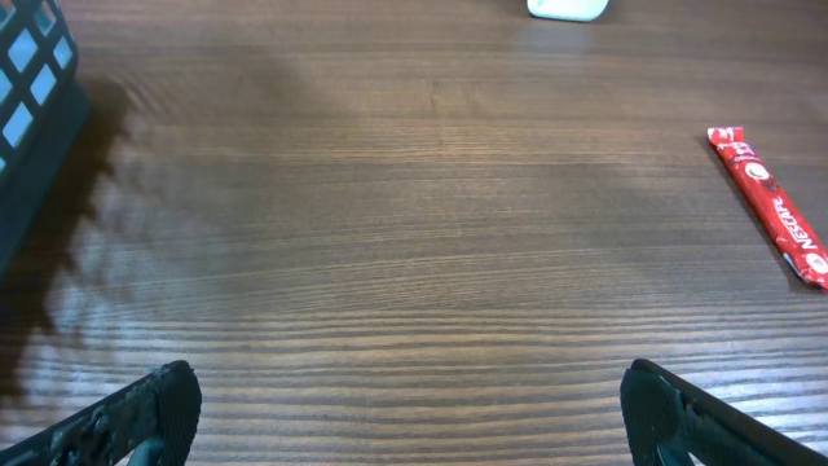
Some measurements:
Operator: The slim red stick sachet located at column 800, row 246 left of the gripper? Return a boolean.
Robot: false
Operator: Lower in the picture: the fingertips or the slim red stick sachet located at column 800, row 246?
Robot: the fingertips
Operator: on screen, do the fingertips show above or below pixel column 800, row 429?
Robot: above
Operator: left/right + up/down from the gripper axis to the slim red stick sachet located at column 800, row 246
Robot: right: 27.6 centimetres and down: 6.7 centimetres
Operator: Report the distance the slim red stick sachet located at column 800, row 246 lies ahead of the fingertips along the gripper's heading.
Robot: 19.3 centimetres
